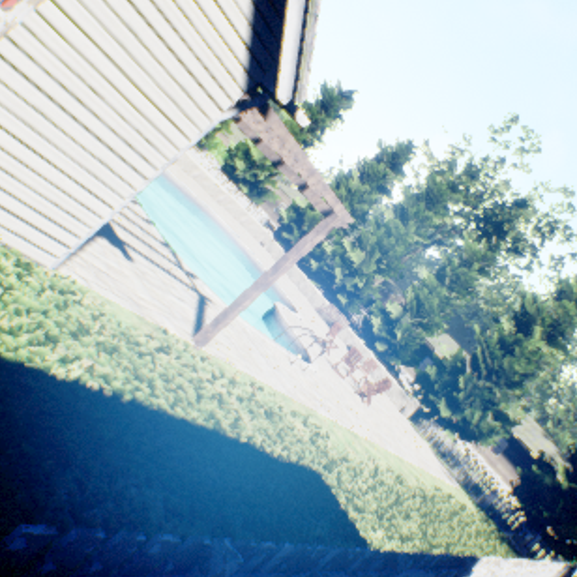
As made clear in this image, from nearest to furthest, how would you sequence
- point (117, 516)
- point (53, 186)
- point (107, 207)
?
1. point (117, 516)
2. point (53, 186)
3. point (107, 207)

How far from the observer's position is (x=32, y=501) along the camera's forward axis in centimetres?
394

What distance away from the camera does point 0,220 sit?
21.4 feet

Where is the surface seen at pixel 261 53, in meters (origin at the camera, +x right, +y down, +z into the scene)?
(-0.27, -2.65, 6.72)

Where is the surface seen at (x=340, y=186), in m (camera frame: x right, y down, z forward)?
(3.68, -6.97, 40.37)

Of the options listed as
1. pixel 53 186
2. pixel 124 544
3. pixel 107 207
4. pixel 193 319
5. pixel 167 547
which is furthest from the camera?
pixel 193 319

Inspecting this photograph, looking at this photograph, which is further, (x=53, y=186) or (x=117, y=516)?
(x=53, y=186)

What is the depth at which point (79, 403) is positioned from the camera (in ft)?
17.1

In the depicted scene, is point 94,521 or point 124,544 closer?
point 124,544

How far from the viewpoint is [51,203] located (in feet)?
21.9

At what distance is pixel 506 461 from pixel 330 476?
144 ft

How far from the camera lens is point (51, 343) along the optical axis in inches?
221

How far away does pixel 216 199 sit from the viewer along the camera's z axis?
34.7m

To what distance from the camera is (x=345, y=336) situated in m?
33.3

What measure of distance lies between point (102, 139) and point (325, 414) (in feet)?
29.8

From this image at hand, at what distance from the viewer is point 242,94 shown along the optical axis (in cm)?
696

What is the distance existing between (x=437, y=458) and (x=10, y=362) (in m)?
25.9

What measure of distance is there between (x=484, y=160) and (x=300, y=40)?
42102mm

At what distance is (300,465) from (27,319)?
192 inches

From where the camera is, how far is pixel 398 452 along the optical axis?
742 inches

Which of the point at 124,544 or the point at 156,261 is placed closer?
the point at 124,544

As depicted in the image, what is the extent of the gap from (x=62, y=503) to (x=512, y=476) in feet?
166

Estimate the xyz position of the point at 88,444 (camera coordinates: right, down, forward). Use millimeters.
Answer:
(-1455, 1162, 4752)
